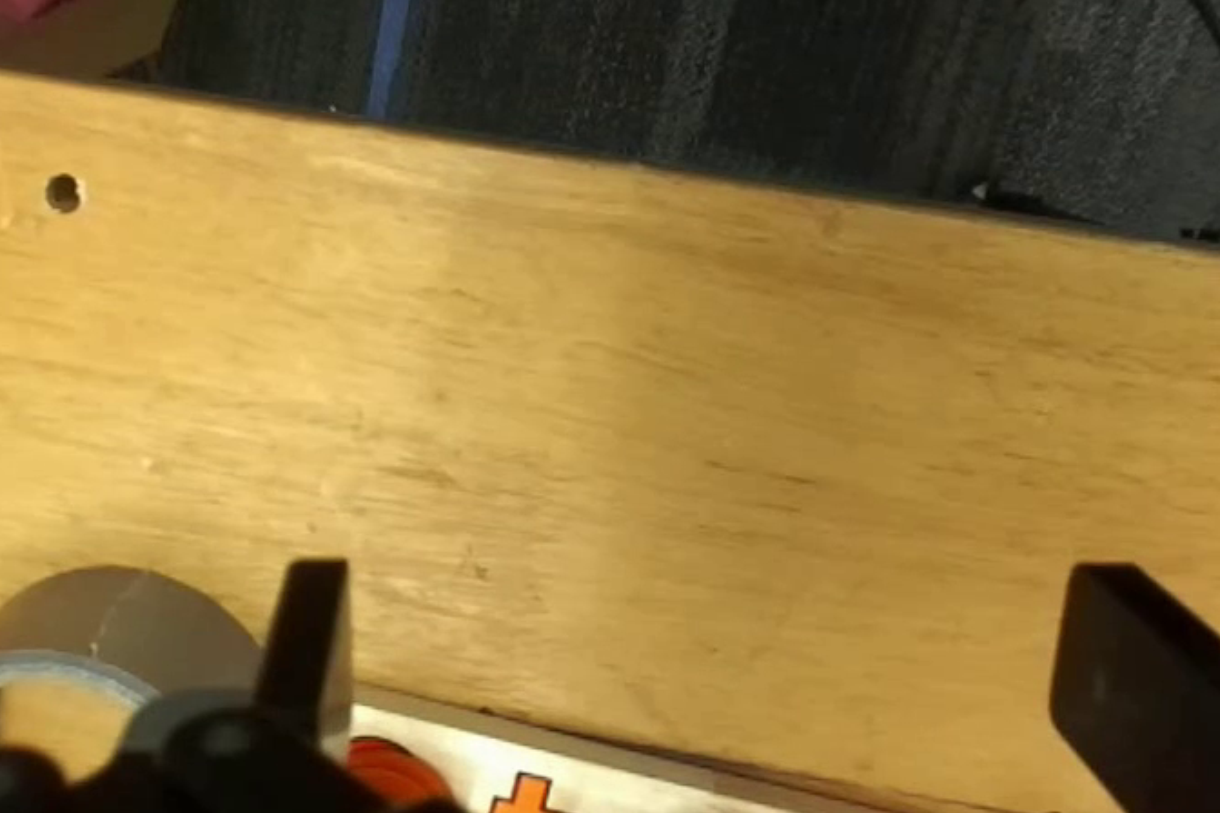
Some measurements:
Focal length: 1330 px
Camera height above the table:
304 mm
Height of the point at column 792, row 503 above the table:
0 mm
